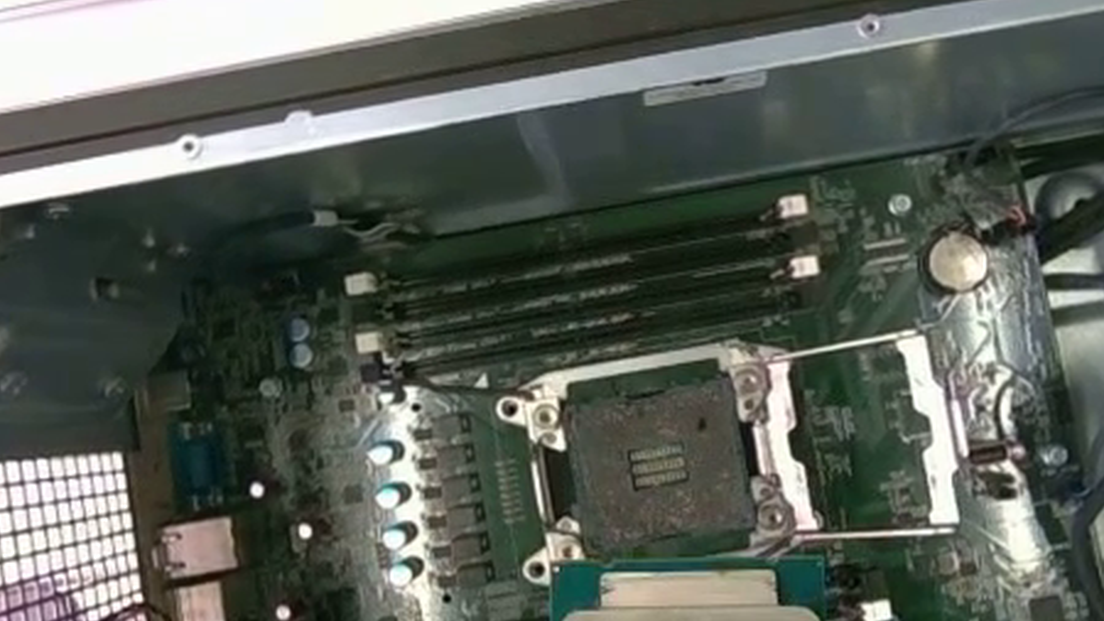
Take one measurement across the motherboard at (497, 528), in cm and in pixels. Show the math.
Actual size ~ 30.3 cm
Opposite edges: (159, 564), (1076, 468)
Apparent size = sqrt((1076 - 159)**2 + (564 - 468)**2) = 922 px
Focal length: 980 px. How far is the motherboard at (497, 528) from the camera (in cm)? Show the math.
Depth = focal length * actual size / apparent size = 980 * 30.3 / 922 = 32.2 cm
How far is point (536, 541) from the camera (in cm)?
33.3
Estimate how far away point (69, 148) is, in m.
0.20
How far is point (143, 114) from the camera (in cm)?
19.4
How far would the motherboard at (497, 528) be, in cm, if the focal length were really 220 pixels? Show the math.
Depth = focal length * actual size / apparent size = 220 * 30.3 / 922 = 7.2 cm
